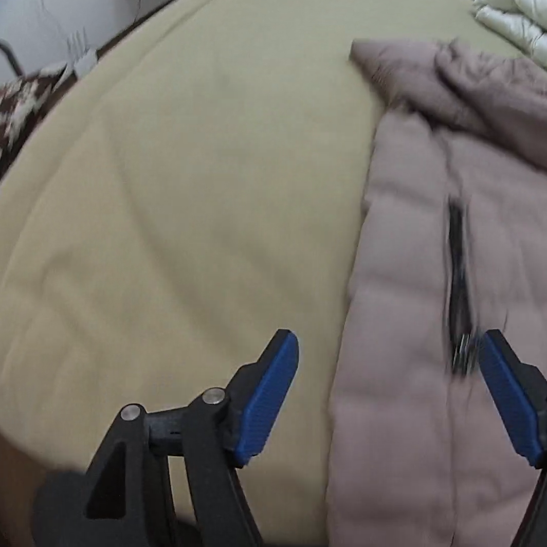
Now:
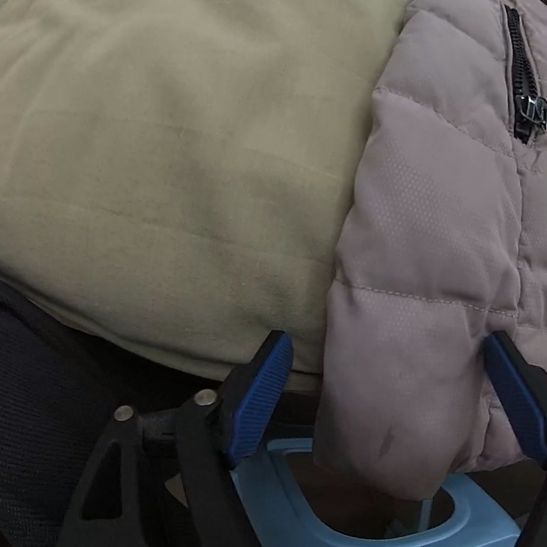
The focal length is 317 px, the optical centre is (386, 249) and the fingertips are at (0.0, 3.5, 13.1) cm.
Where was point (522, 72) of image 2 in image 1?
[459, 304]
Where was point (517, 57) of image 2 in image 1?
[456, 284]
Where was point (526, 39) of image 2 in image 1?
[467, 251]
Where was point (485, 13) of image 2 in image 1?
[424, 244]
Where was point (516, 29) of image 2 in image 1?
[457, 240]
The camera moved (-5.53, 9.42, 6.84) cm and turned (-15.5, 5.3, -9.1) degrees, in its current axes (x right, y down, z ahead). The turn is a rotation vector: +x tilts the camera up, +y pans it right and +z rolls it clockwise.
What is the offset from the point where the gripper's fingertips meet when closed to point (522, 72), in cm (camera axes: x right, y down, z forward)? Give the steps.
In image 1: (459, 304)
Lens distortion: too large to triangulate
Depth ≈ 15.3 cm
Right of the camera ≈ 8.0 cm
Down from the camera ≈ -10.4 cm
From the fingertips = (right, down, depth) - fingertips = (8.0, -10.4, 15.3) - (0.0, 3.5, 13.1) = (8.0, -13.9, 2.2) cm
Would closing now pinch that exact spot? no
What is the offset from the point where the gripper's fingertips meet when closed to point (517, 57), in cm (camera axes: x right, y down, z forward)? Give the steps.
In image 1: (456, 284)
Lens distortion: too large to triangulate
Depth ≈ 15.6 cm
Right of the camera ≈ 8.0 cm
Down from the camera ≈ -11.8 cm
From the fingertips = (right, down, depth) - fingertips = (8.0, -11.8, 15.6) - (0.0, 3.5, 13.1) = (8.0, -15.3, 2.5) cm
Would closing now pinch that exact spot? no
